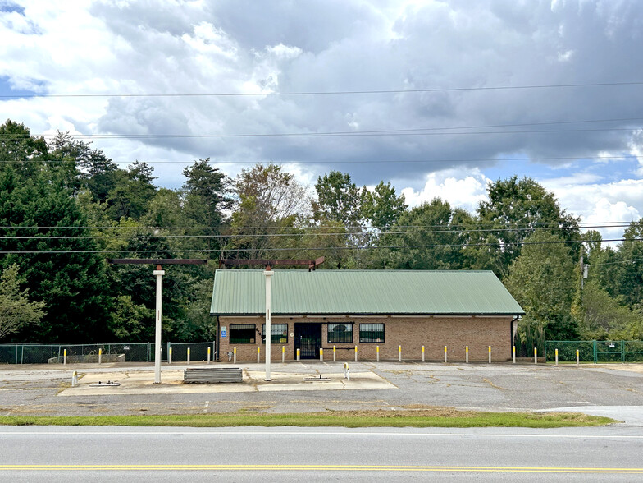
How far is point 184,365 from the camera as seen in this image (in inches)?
1527

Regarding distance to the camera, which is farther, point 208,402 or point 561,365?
point 561,365

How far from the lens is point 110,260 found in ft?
104

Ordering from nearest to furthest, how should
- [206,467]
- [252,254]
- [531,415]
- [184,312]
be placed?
[206,467] < [531,415] < [184,312] < [252,254]

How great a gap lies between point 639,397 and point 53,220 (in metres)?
41.3

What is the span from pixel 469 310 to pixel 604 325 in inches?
1687

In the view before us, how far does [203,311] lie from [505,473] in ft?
158

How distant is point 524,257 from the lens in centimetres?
5609

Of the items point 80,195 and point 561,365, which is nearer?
point 561,365

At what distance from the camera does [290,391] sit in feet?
83.8

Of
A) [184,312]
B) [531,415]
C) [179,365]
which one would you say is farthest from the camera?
[184,312]

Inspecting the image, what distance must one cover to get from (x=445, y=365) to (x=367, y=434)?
2239 centimetres

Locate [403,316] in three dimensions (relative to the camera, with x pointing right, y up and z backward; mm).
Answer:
(5549, -5052, -41250)

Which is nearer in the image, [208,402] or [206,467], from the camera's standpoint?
[206,467]

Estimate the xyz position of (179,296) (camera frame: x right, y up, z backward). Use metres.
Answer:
(-12.64, -4.84, -54.41)

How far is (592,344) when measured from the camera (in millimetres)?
44875

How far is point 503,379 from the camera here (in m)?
30.5

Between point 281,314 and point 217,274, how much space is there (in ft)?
24.4

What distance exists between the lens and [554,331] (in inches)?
1871

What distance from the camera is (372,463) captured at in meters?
12.6

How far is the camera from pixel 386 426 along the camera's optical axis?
17.4m

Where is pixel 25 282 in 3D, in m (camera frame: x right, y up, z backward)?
(-21.23, -2.97, -44.00)

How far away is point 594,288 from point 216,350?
51.4 metres
